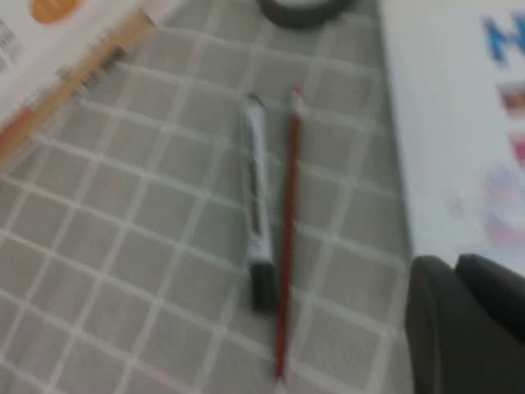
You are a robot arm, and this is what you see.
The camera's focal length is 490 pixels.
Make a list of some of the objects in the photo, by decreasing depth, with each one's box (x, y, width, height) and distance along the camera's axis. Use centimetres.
- white book: [0, 0, 185, 125]; 39.2 cm
- red pencil: [276, 88, 28, 293]; 35.7 cm
- white book: [381, 0, 144, 274]; 31.7 cm

